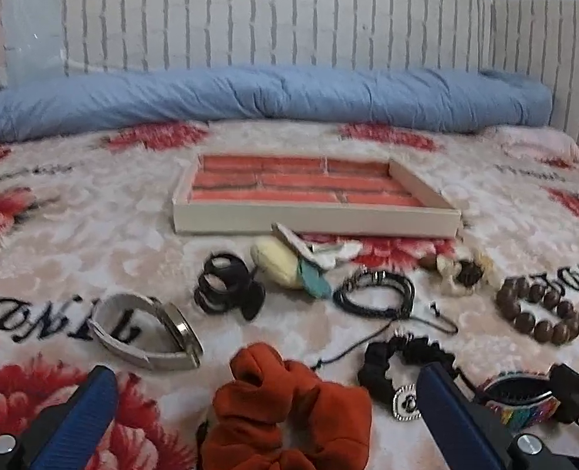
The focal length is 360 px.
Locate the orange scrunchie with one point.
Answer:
[289,450]

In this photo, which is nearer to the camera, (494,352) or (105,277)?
(494,352)

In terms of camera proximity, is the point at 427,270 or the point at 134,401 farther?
the point at 427,270

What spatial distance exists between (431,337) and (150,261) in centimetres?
25.4

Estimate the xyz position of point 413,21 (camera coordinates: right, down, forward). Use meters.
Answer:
(0.531, -0.906, 1.276)

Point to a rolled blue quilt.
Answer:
(254, 98)

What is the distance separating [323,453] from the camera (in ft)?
0.441

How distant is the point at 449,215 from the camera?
1.297ft

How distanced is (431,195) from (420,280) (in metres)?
0.187

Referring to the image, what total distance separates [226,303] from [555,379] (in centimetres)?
22.5

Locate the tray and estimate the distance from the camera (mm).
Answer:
[313, 219], 378 mm

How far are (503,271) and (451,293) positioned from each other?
0.346ft

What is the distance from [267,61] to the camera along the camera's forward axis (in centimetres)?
128.0

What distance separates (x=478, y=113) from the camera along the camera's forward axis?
1005 millimetres

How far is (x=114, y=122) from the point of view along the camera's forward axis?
860 mm

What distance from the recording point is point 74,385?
181mm

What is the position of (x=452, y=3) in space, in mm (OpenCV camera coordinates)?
(730, -1036, 1245)

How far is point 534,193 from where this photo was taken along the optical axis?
0.616 m

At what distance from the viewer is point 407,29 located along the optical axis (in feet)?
4.228

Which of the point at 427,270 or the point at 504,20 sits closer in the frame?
the point at 427,270
